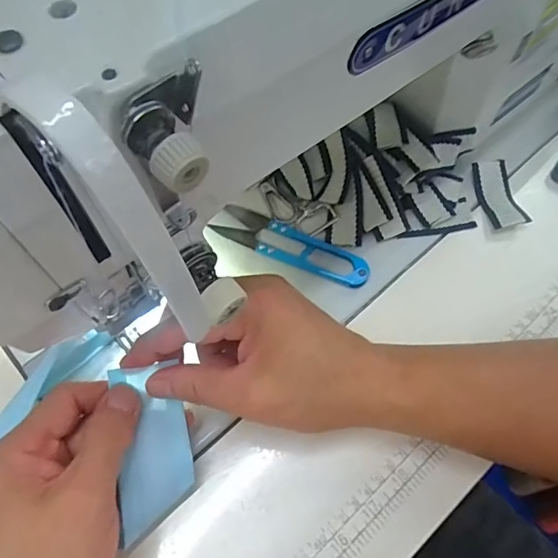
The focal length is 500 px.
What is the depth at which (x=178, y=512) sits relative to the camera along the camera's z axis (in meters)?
0.286

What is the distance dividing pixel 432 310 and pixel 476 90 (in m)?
0.147

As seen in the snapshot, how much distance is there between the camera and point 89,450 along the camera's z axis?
23.8cm

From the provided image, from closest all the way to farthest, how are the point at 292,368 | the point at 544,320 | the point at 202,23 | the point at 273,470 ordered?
the point at 202,23 < the point at 292,368 < the point at 273,470 < the point at 544,320

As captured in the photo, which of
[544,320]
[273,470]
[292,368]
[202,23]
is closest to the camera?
[202,23]

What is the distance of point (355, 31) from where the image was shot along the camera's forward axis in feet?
0.598

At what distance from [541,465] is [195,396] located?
0.187m

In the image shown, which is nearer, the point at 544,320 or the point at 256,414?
the point at 256,414

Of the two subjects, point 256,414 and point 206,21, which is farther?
point 256,414

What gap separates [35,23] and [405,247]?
0.276m

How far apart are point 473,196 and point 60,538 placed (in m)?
0.338

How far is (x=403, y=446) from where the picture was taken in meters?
0.303

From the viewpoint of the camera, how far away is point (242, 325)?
0.249m

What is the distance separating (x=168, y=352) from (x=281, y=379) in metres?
0.063

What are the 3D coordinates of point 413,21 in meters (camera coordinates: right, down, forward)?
(0.053, -0.101, 0.198)

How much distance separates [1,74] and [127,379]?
17.9cm

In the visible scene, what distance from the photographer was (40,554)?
0.211 metres

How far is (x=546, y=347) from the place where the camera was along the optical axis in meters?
0.282

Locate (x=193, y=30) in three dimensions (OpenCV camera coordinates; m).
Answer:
(-0.025, -0.072, 0.144)

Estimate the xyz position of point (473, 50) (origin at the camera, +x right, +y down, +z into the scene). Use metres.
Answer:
(0.108, -0.127, 0.280)

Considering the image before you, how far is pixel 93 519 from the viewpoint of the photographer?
0.221m

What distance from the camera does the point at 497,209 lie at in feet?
1.218
